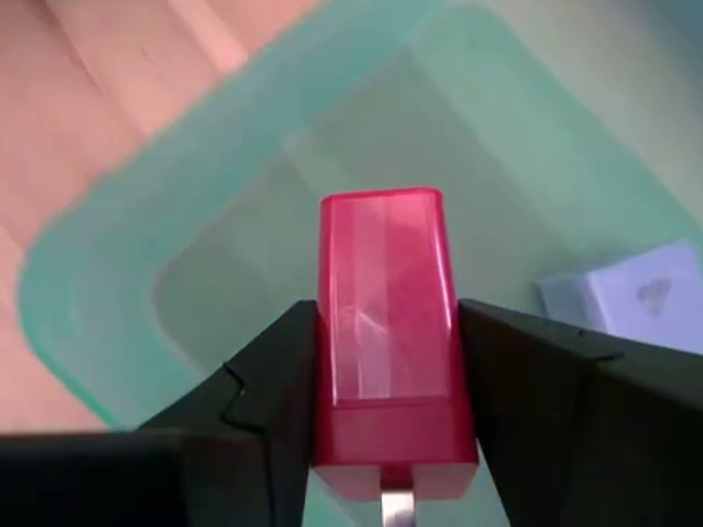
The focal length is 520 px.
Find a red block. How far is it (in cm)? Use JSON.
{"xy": [395, 433], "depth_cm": 8.3}
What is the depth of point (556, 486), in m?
0.064
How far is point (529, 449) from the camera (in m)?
0.071
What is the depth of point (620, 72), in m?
0.205
